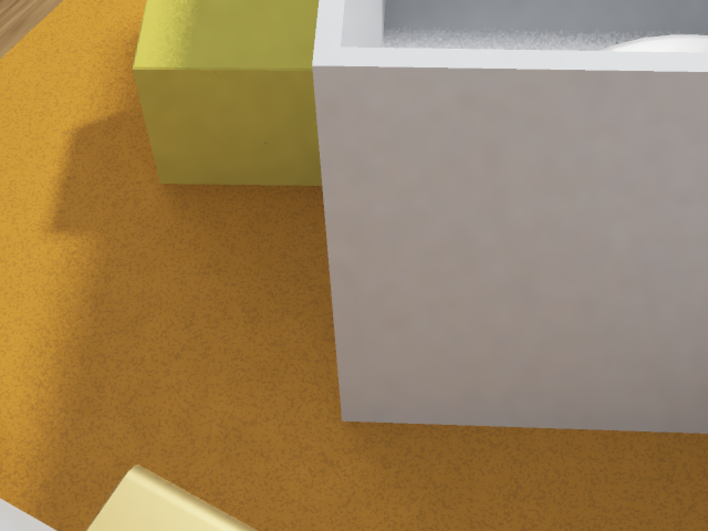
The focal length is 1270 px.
### What distance separates pixel (2, 423) from the box @ (230, 91), in centimetres? Reply in plain English.
They're about 18.2 centimetres apart.

### If you measured from the camera, would pixel (594, 240) or the box @ (230, 91) be closer? Reply in plain English.
Pixel (594, 240) is in front.

### Taking 60 centimetres as the threshold, is pixel (394, 276) beyond it from the camera? Return a boolean.
false

### i need the depth for pixel (642, 366)
In centimetres, please. Reply in plain English.
50.9 centimetres.

### Pixel (481, 392) — depth, in centimetres? Reply in plain English.
Close to 53.3 centimetres.

### Please verify whether the lens is less than 31 centimetres from pixel (701, 319). Return a boolean.
false

### What depth would a depth sensor at the camera report for pixel (48, 430), in centimetres? Reply in plain English.
Depth: 56.2 centimetres.

